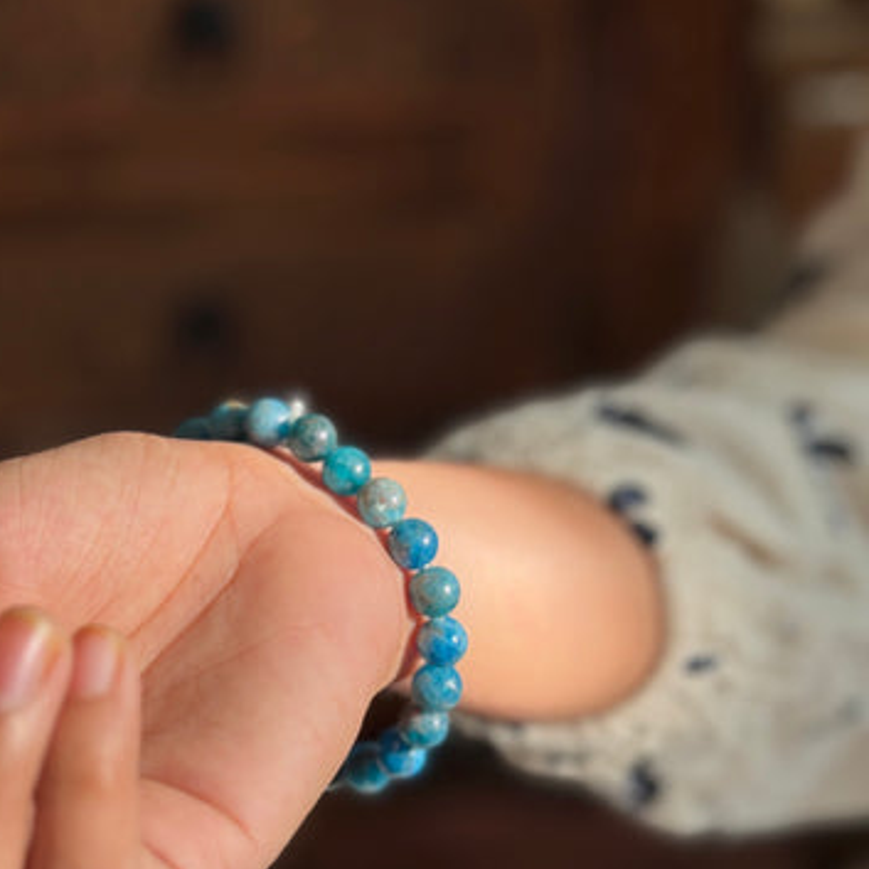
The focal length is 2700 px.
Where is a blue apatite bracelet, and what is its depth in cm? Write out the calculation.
Position in the image: (402, 547)
Endpoints: (284, 400), (441, 739)
Size in the image = √((441 − 284)² + (739 − 400)²) = 374 px
Real size ≈ 5.8 cm
Depth = focal length × real size / size in the image = 2700 × 5.8 / 374 = 41.9 cm
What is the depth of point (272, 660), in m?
0.37
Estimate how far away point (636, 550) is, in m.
0.49
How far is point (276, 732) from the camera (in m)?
0.36
